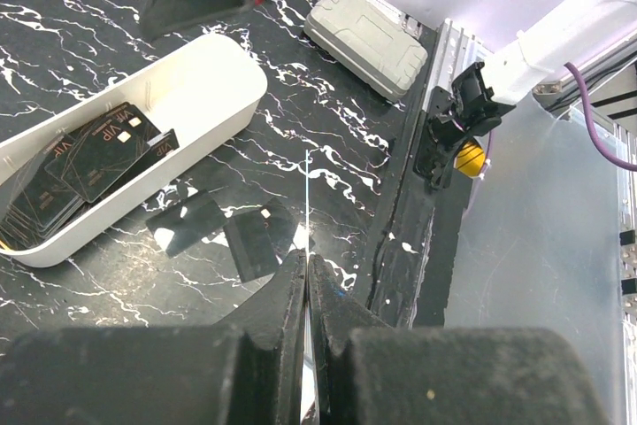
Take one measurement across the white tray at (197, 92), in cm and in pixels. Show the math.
True size ≈ 11.8 cm
Opposite edges: (84, 100), (139, 204)
Size in the image = √((139 − 84)² + (204 − 100)²) = 118 px
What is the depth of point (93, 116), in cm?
40.7
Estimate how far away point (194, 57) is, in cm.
47.7
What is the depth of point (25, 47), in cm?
45.8
